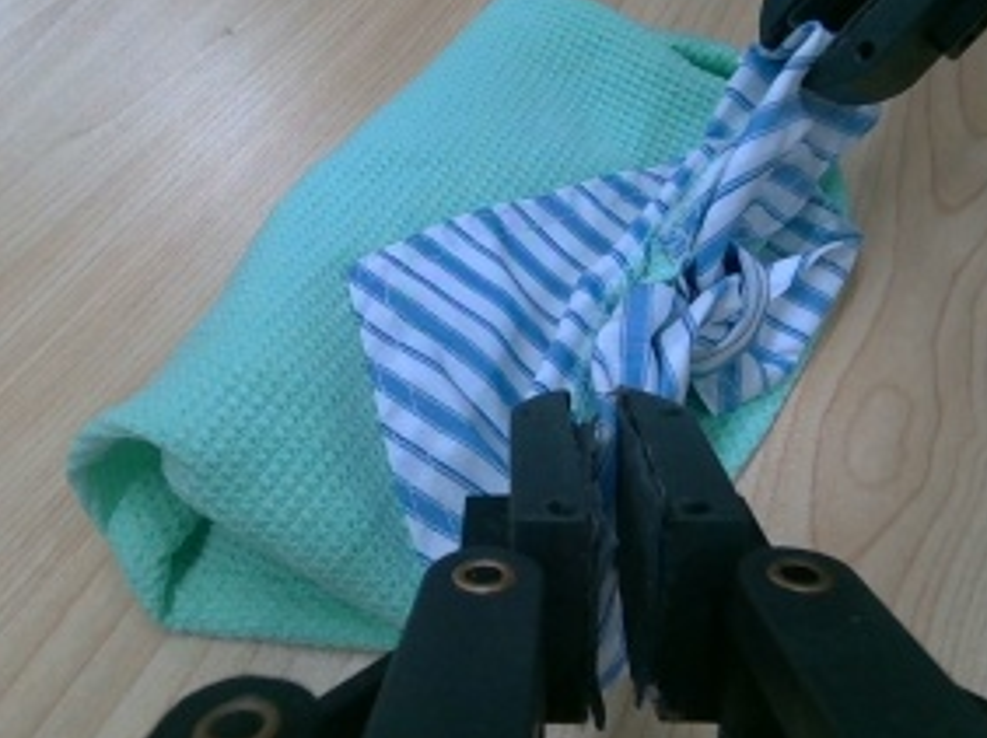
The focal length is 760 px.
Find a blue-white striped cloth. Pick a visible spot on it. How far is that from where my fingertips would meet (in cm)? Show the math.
Where the fingertips would meet: at (583, 456), depth ~ 11.2 cm
Blue-white striped cloth: at (652, 281), depth ~ 13.9 cm
Ahead = object depth - fingertip depth = 13.9 - 11.2 = 2.7 cm
Right of the fingertips ~ 1.5 cm
Down from the fingertips ~ -3.0 cm
Total distance = sqrt(ahead**2 + right**2 + down**2) = sqrt(2.7**2 + 1.5**2 + (-3.0)**2) = 4.3 cm
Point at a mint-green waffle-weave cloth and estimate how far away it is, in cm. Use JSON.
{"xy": [229, 473], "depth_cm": 13.1}
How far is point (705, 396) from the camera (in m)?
0.155
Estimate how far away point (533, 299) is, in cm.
15.7
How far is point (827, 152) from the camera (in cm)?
14.4
